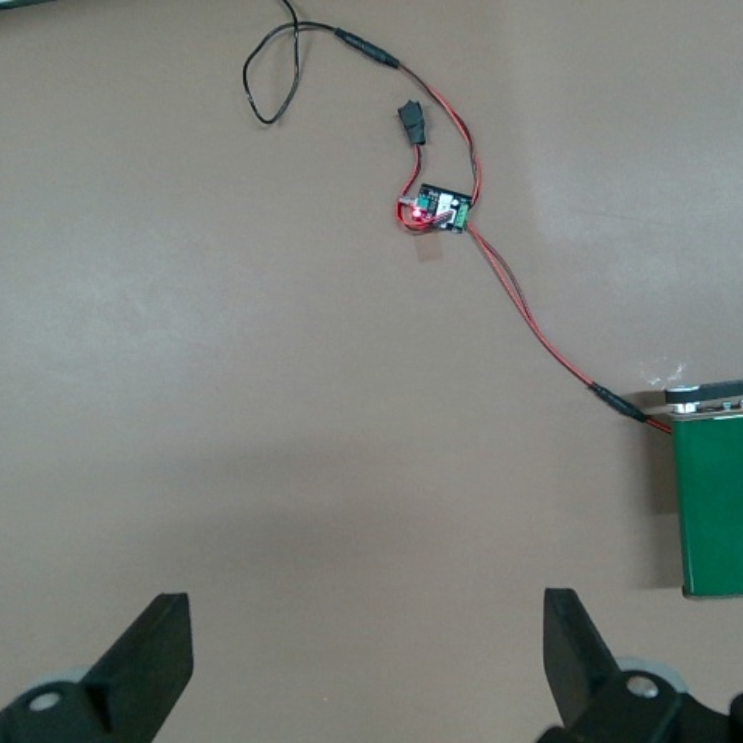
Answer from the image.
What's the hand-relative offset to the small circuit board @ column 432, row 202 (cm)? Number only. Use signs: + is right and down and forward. [+3.1, -19.0, +40.6]
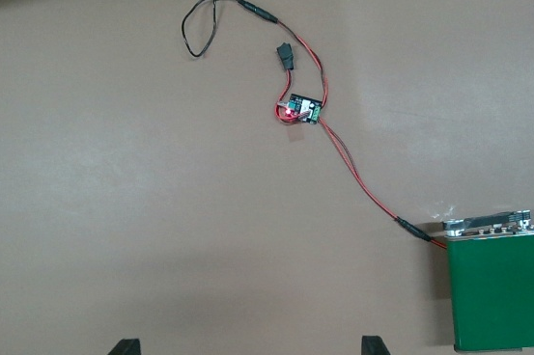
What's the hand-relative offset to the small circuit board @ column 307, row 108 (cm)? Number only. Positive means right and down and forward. [+5.4, -17.1, +40.9]
